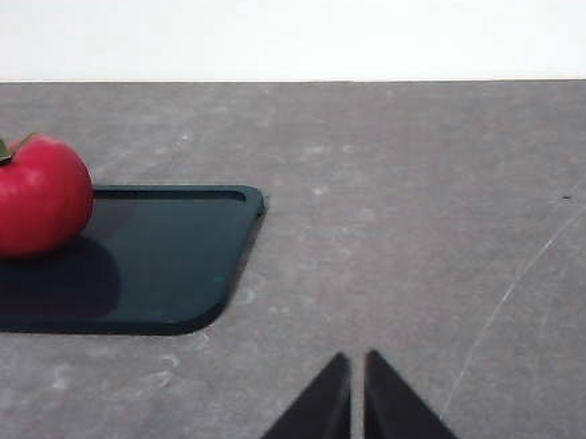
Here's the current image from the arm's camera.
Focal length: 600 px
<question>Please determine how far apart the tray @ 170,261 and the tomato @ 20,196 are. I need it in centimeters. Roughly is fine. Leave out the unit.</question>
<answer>9</answer>
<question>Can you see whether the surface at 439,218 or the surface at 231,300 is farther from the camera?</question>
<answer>surface at 439,218</answer>
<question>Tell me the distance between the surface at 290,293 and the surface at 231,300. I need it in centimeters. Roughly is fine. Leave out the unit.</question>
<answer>3</answer>
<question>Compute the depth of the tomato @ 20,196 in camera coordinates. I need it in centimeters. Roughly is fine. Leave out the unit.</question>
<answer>37</answer>
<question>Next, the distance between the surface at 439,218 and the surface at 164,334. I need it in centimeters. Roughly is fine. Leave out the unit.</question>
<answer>20</answer>
